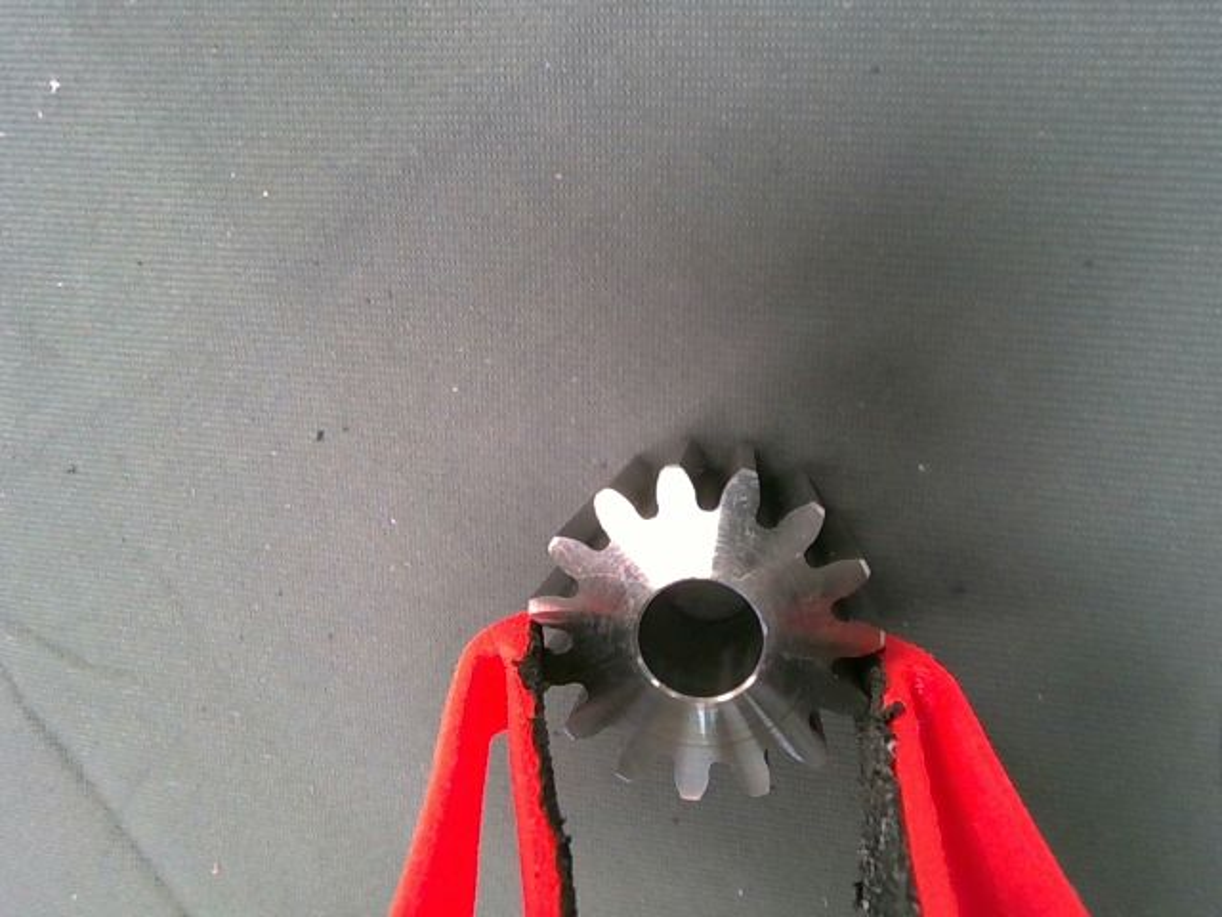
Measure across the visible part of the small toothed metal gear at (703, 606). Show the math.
Physical size ≈ 4.1 cm
Edge pixels: (660, 471), (764, 793)
Size in pixels = √((764 − 660)² + (793 − 471)²) = 338 px
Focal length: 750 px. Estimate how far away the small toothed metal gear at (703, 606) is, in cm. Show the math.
Distance = focal length × physical size / size in pixels = 750 × 4.1 / 338 = 9.1 cm
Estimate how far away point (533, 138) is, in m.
0.102
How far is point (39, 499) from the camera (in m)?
0.128
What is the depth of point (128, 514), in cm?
12.6
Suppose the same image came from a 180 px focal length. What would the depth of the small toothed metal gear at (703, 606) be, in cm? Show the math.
Distance = focal length × physical size / size in pixels = 180 × 4.1 / 338 = 2.2 cm
